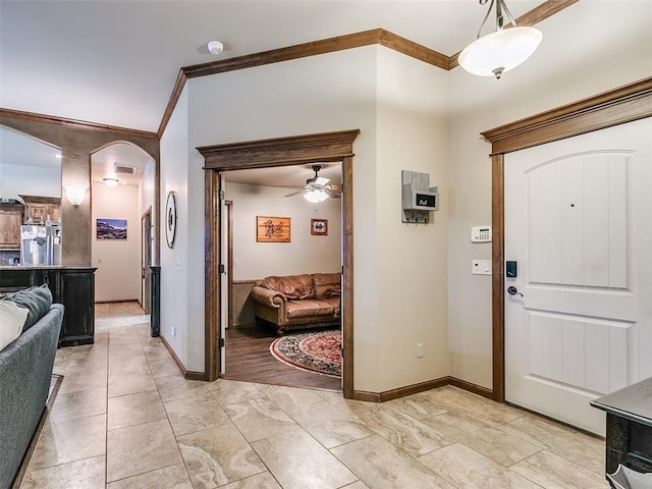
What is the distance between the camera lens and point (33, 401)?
7.16 feet

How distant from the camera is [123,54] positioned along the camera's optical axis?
3365 millimetres

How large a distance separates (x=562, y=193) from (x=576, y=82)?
0.75m

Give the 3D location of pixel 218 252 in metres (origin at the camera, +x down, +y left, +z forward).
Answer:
(0.07, 1.03, 3.49)

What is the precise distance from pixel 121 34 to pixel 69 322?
3.57 metres

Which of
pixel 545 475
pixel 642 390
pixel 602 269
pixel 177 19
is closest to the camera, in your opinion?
pixel 642 390

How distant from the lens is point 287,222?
22.4ft

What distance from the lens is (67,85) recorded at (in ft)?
13.0

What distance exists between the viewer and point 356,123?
9.89ft

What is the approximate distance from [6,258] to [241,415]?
7.44m

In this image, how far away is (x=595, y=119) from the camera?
237 cm

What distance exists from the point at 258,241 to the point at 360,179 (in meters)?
3.84

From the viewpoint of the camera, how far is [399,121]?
10.1 ft

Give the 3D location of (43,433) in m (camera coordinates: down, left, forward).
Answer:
(1.27, 1.91, 2.45)

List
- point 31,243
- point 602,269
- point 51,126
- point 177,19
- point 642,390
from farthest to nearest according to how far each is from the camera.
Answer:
point 31,243, point 51,126, point 177,19, point 602,269, point 642,390

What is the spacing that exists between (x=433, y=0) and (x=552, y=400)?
3.00m

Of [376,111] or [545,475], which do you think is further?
[376,111]

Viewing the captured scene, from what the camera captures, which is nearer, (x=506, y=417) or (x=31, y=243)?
(x=506, y=417)

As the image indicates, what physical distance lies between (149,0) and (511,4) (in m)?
2.65

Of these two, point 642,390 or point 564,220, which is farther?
point 564,220

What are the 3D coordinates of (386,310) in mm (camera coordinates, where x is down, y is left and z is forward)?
(541, -499, 2990)

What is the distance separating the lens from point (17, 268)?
14.3 feet

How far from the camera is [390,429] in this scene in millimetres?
2492
